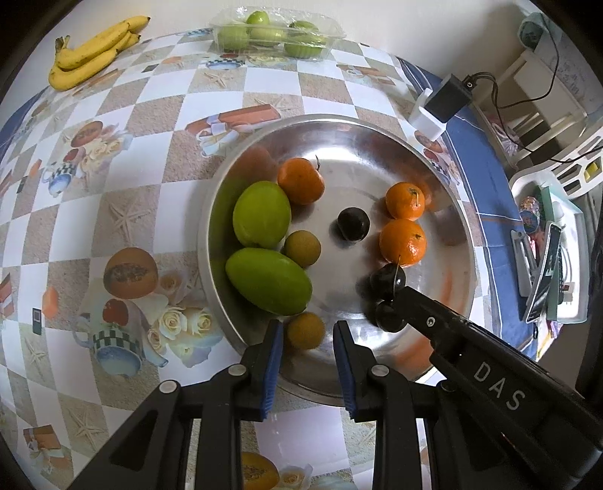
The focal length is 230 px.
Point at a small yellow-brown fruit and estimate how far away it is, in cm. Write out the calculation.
Location: (305, 331)
Opposite edges: (306, 312), (306, 349)
Span in the image = 349 − 312 = 37 px
Actual span ≈ 2.5 cm
Distance from the camera = focal length × actual span / span in the image = 230 × 2.5 / 37 = 15.5 cm
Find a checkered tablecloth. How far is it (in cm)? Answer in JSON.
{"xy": [150, 112], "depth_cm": 16.8}
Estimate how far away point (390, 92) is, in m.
0.267
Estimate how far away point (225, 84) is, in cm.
19.6
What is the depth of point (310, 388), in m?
0.126
